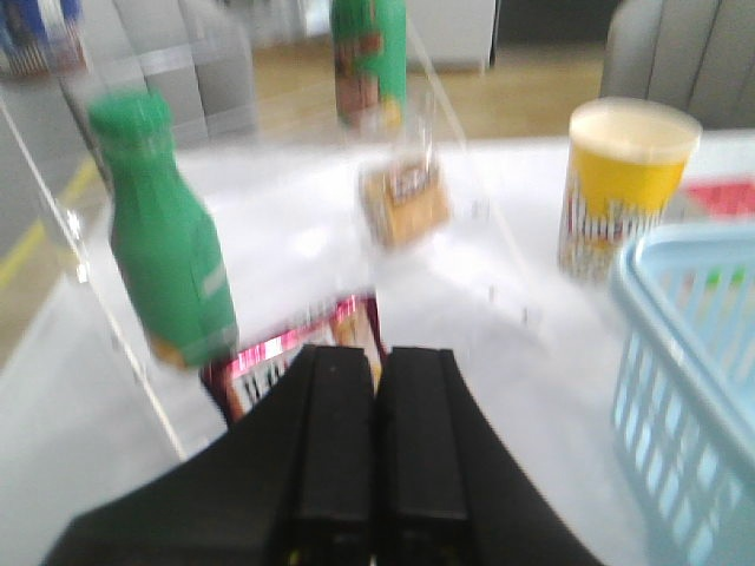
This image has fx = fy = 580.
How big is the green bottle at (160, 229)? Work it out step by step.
Physical size ≈ 18.8 cm
Opposite edges: (111, 95), (208, 361)
Apparent size = √((208 - 111)² + (361 - 95)²) = 283 px
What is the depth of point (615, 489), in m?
0.45
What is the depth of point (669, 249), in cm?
40.9
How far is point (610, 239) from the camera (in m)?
0.60
